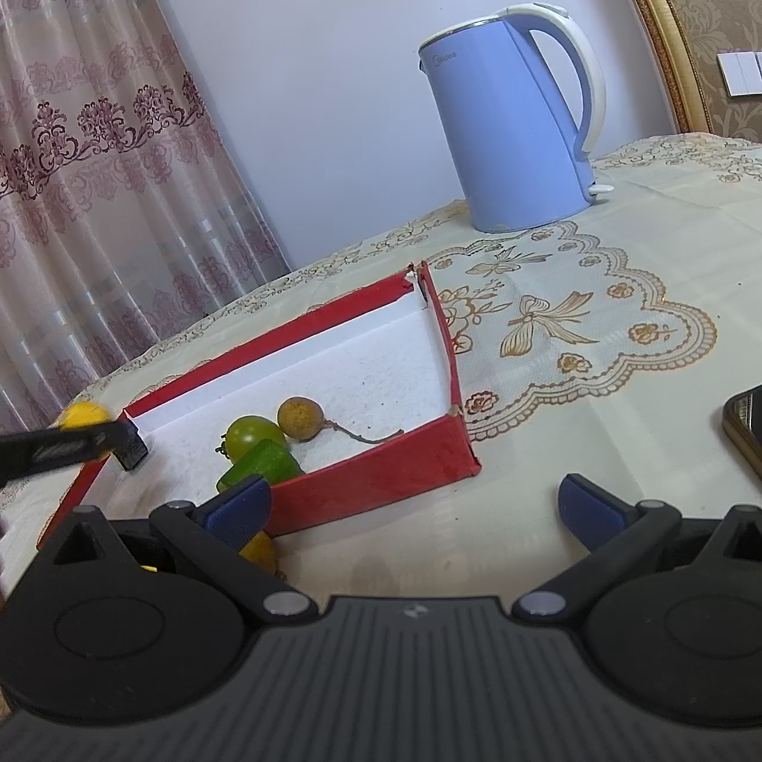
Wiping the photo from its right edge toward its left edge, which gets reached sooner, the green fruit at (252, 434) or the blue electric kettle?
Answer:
the blue electric kettle
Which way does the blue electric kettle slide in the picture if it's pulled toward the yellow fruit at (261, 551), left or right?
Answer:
left
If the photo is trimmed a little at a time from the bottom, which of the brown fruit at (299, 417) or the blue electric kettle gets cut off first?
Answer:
the brown fruit
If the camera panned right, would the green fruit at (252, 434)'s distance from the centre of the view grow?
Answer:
yes
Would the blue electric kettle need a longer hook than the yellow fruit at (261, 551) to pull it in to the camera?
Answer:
yes
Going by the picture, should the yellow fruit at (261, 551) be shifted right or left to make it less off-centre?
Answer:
right
